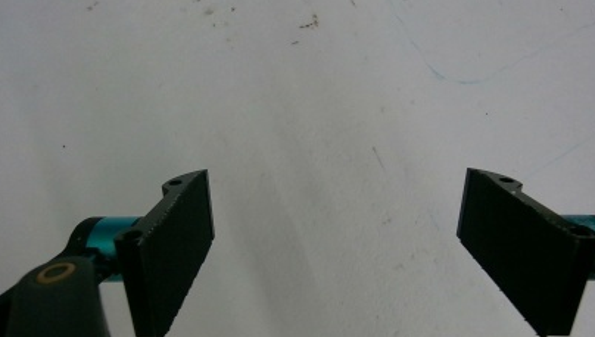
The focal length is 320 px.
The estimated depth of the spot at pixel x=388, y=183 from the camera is 7.8 in.
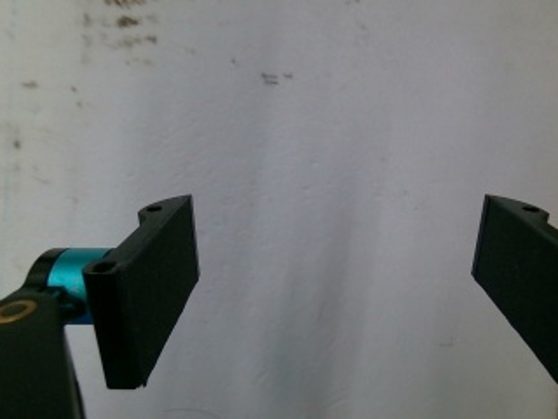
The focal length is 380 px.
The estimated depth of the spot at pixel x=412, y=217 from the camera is 7.6 in.
